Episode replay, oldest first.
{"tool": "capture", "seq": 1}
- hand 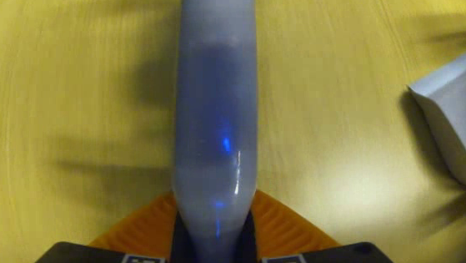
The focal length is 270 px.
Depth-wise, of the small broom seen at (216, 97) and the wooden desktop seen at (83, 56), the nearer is the small broom.
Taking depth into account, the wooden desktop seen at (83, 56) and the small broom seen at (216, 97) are 13.7 cm apart.
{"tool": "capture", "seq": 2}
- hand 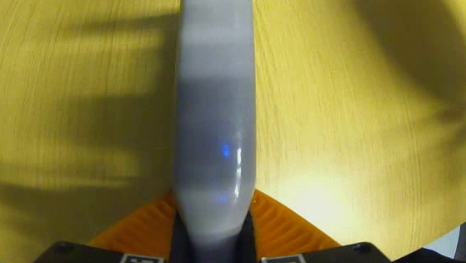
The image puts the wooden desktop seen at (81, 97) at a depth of 15.7 cm.
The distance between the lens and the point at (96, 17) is 16.8 cm.
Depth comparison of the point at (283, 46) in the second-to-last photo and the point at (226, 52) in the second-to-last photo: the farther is the point at (283, 46) in the second-to-last photo.
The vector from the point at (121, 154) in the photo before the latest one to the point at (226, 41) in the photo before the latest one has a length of 11.4 cm.
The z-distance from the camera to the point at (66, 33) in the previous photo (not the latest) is 17.7 cm.
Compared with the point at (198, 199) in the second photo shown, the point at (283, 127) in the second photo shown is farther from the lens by 6.4 cm.
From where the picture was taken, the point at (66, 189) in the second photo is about 14.7 cm away.
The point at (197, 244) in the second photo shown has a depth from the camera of 10.8 cm.
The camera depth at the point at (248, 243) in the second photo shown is 9.9 cm.
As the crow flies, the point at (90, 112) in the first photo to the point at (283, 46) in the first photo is 14.9 cm.
